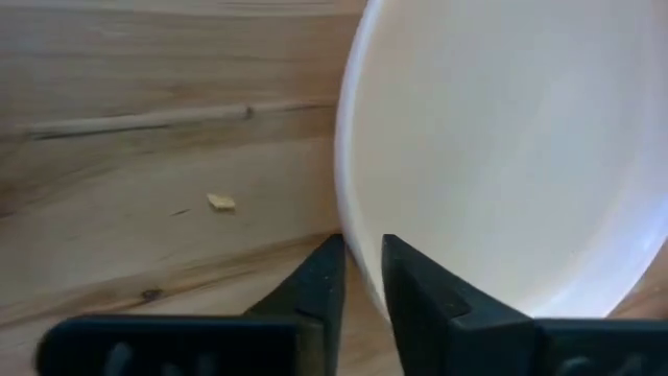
The spot at pixel (522, 289) sits 14.6 centimeters from the camera.
The 3D distance between the spot at pixel (54, 89) and the spot at pixel (592, 243) comes to 21.3 centimeters.
The camera is separated from the spot at pixel (172, 115) by 9.7 centimeters.
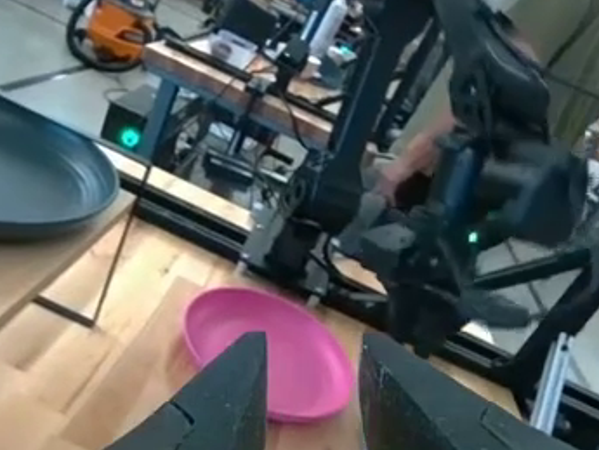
The spot at pixel (365, 91) sits 68.5 centimeters from the camera.
The 3D distance between the spot at pixel (532, 103) and the spot at pixel (25, 218) comes to 40.1 centimeters.
The camera is separated from the spot at pixel (513, 402) by 77.7 centimeters.
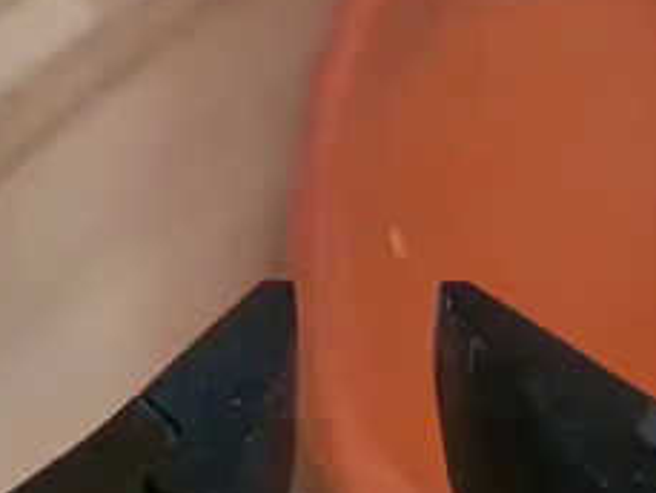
The spot at pixel (623, 402) sits 7.6 centimeters from the camera.
The 3D distance between the spot at pixel (345, 153) and the spot at pixel (623, 402) comes to 11.5 centimeters.
The camera is separated from the spot at pixel (537, 302) by 22.7 centimeters.
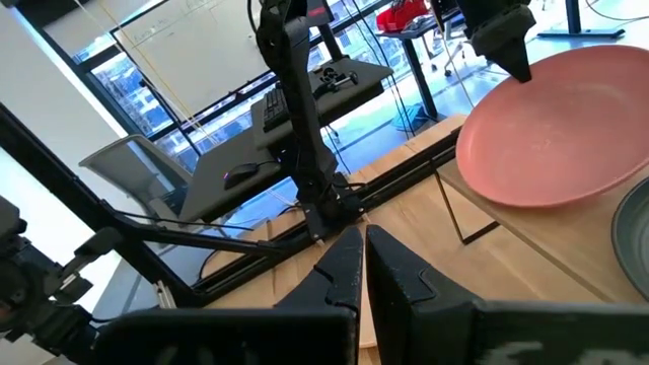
The spot at pixel (325, 270) sits 7.2 centimeters from the camera.
The 3D distance between the spot at pixel (119, 91) and the spot at pixel (133, 121) comes to 29.2 centimeters.
The camera is separated from the spot at pixel (116, 67) by 296.9 centimeters.
